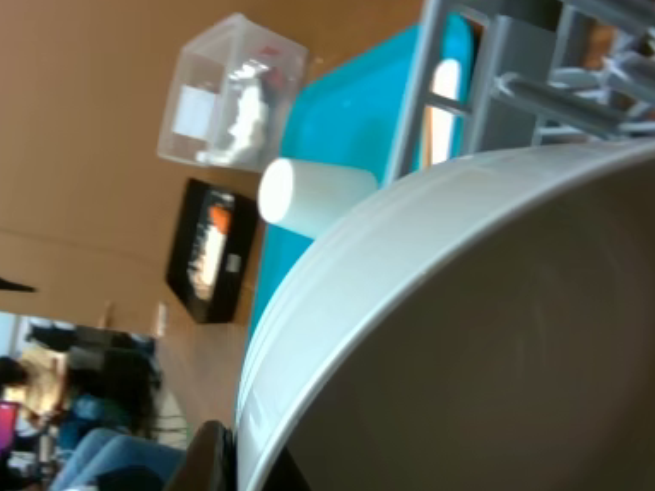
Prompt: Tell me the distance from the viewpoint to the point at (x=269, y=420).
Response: 71 mm

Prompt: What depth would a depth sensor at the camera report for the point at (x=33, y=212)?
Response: 890 mm

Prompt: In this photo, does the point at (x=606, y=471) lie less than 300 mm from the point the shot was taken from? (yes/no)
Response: yes

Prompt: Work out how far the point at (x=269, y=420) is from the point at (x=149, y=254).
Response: 990 mm

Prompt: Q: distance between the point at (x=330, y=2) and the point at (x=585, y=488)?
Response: 632 mm

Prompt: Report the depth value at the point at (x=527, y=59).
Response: 323 mm

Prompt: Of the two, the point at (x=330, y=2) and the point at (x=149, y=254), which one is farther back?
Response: the point at (x=149, y=254)

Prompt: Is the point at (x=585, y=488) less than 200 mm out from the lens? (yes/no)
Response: yes

